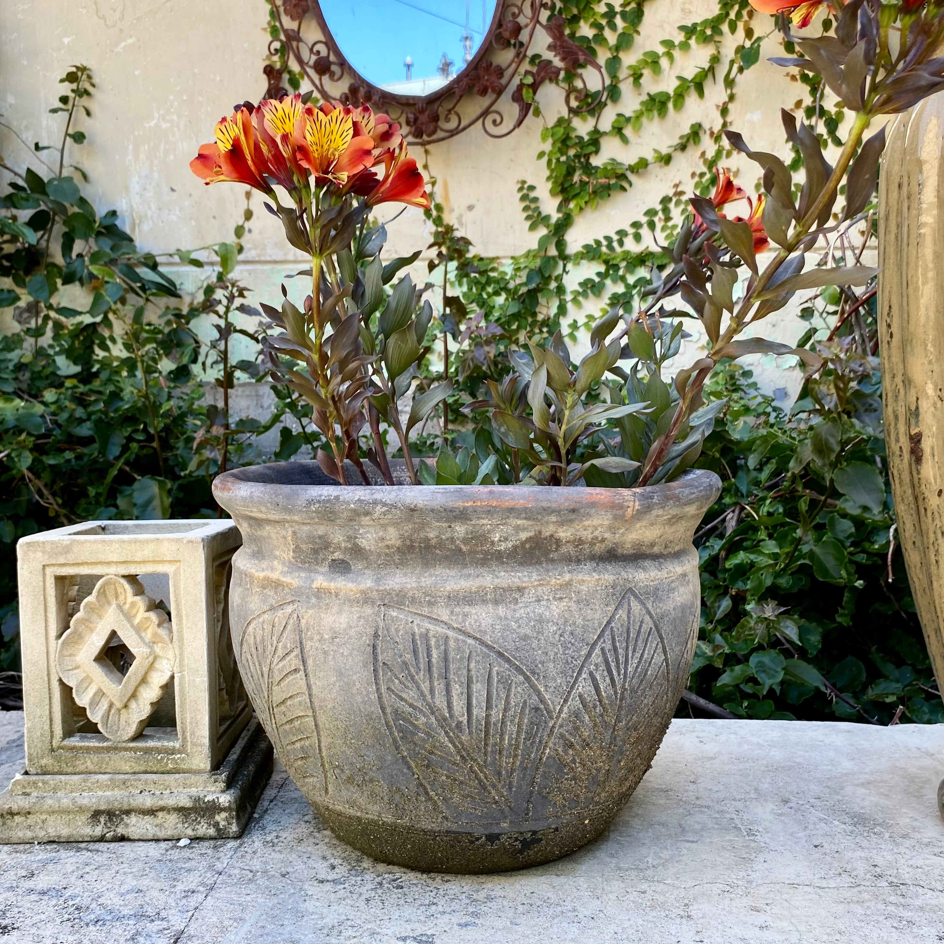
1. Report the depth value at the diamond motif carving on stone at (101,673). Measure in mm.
about 997 millimetres
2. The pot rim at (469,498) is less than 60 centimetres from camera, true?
no
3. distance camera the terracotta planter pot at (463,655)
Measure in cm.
about 84.2 centimetres
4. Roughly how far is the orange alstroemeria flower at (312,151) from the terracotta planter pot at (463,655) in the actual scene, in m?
about 0.332 metres
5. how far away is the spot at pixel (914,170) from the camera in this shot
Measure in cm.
about 91.3 centimetres
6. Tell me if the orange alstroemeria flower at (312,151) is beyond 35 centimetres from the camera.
yes
